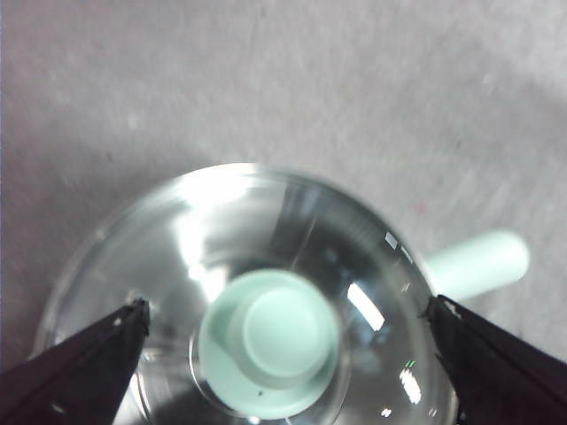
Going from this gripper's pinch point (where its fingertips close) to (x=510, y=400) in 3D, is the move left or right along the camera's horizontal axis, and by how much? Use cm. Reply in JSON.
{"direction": "right", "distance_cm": 4.5}

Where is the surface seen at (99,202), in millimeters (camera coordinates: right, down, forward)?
(-148, -8, 315)

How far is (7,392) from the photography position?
0.247 ft

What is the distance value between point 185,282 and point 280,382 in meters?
0.099

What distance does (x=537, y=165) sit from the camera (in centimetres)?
41.6

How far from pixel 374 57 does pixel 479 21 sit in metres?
0.162

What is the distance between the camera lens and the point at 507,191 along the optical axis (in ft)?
1.297

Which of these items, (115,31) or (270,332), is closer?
(270,332)

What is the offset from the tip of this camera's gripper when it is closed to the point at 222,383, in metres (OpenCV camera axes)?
(-0.023, 0.027, 0.011)

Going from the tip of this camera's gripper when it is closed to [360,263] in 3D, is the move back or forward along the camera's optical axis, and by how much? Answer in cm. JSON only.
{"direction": "forward", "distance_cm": 7.5}

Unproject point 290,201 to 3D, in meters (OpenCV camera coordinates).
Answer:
(0.000, -0.006, 0.199)

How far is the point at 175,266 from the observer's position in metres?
0.202

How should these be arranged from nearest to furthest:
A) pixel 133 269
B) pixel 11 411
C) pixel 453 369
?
pixel 11 411, pixel 453 369, pixel 133 269

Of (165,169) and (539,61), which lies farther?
(539,61)

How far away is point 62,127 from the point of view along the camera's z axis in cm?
33.3

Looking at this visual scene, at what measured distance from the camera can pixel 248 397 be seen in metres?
0.133

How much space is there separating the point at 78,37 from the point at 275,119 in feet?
0.638

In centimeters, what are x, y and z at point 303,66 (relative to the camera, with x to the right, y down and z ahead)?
(1.3, -14.8, 40.7)

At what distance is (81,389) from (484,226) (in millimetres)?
365

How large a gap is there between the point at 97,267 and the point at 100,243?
0.035 feet

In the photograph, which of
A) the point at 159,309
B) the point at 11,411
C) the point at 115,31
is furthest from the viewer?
the point at 115,31

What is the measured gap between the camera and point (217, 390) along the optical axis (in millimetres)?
134

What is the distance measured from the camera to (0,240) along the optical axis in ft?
0.954

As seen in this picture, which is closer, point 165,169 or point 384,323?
point 384,323

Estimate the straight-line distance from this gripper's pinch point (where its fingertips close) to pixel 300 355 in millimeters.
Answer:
14

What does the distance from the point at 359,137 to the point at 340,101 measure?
44mm

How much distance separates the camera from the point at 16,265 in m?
0.287
